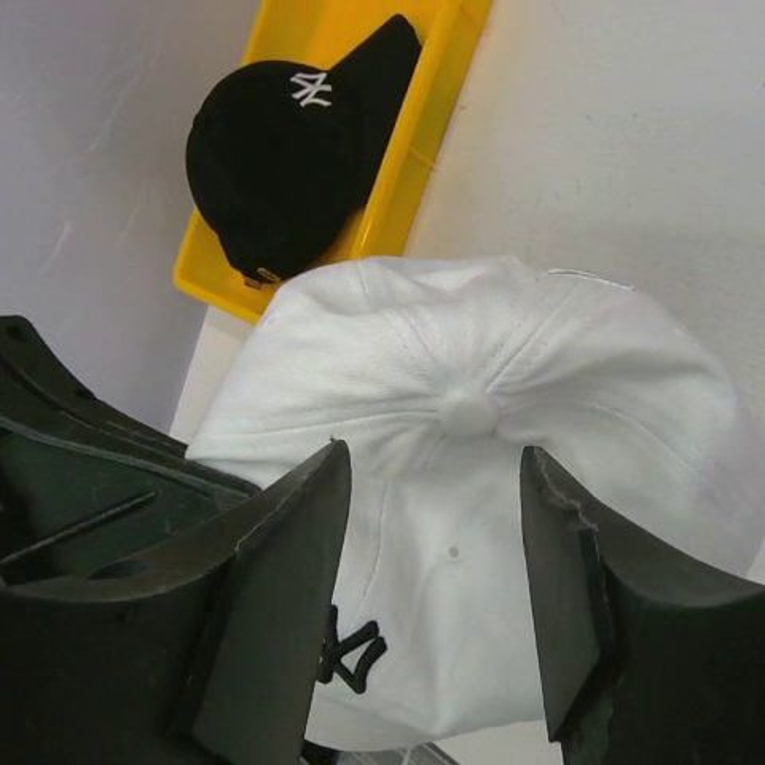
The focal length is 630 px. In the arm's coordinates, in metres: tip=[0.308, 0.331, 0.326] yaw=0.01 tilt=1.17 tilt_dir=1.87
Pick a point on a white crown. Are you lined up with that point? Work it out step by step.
White crown: at (475, 400)
Going straight down, the gripper lands at: (709, 496)
Gap right in the image ≈ -0.006 m
Gap up in the image ≈ 0.020 m
Image right, in the arm's axes = (cos(yaw), sin(yaw)) = (cos(0.01), sin(0.01)) = (1.000, 0.010)
Image up, in the arm's axes = (-sin(yaw), cos(yaw)) = (-0.010, 1.000)
Move = gap right * image right + gap up * image up = -0.006 * (1.000, 0.010) + 0.020 * (-0.010, 1.000) = (-0.006, 0.020) m
Target = tip + move = (0.308, 0.331) + (-0.006, 0.020) = (0.302, 0.351) m
Length of the move = sqrt((-0.006)^2 + 0.020^2) = 0.021 m
Lined up (within 0.02 m)? 0.021 >= 0.02, so no
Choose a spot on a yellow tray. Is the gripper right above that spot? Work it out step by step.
Yellow tray: at (429, 112)
Going straight down, the gripper lands at: (709, 496)
Gap right in the image ≈ -0.191 m
Gap up in the image ≈ 0.317 m
Image right, in the arm's axes = (cos(yaw), sin(yaw)) = (cos(0.01), sin(0.01)) = (1.000, 0.010)
Image up, in the arm's axes = (-sin(yaw), cos(yaw)) = (-0.010, 1.000)
Move = gap right * image right + gap up * image up = -0.191 * (1.000, 0.010) + 0.317 * (-0.010, 1.000) = (-0.194, 0.315) m
Target = tip + move = (0.308, 0.331) + (-0.194, 0.315) = (0.114, 0.646) m
Length of the move = sqrt((-0.194)^2 + 0.315^2) = 0.370 m
Lined up (within 0.02 m)? 0.370 >= 0.02, so no
